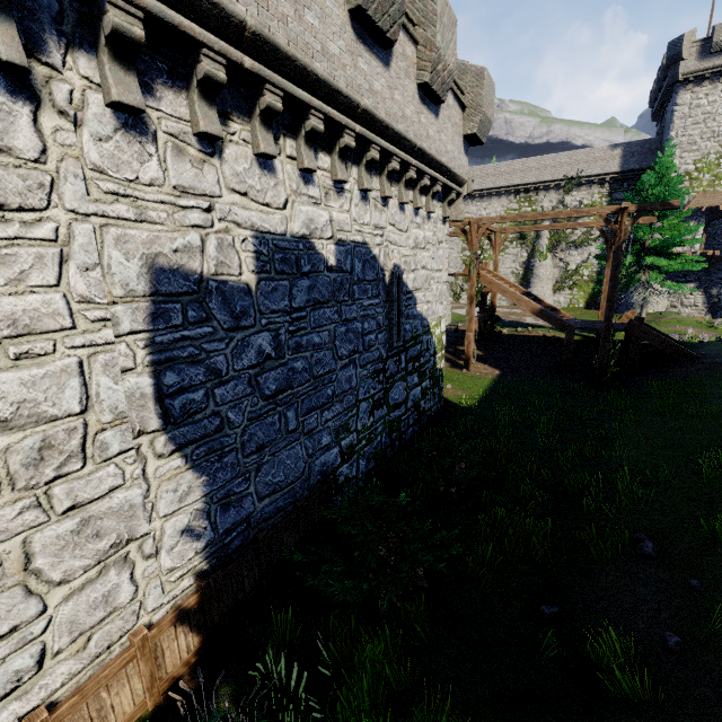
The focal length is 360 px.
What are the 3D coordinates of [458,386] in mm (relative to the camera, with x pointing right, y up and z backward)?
(4654, -1211, -17219)

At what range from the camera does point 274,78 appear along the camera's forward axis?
503cm

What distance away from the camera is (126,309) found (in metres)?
4.12

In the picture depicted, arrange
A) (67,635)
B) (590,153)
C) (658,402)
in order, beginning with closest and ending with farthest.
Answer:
(67,635) → (658,402) → (590,153)

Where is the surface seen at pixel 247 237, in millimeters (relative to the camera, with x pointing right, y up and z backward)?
(-1718, 1871, -5469)

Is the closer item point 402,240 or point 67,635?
point 67,635

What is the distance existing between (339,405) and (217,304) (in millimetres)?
3844

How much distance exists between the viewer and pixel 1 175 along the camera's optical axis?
312 centimetres

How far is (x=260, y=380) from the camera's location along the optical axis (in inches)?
236

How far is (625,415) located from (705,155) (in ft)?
109

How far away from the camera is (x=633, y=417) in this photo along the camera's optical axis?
39.3 ft

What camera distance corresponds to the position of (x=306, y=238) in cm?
661

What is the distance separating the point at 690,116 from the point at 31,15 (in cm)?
4510

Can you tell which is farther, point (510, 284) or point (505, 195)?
point (505, 195)

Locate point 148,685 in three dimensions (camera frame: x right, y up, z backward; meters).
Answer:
(-2.71, -4.13, -4.59)

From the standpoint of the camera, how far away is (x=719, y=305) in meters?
32.1

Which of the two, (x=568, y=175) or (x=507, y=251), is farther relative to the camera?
(x=507, y=251)

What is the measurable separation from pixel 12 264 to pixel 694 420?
51.2ft

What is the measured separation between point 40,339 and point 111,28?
119 inches

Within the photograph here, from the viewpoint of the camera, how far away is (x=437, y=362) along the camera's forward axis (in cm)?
1368

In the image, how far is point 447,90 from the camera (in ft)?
30.8

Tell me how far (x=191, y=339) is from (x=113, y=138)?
7.65 ft

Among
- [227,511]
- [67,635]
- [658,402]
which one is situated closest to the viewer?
[67,635]
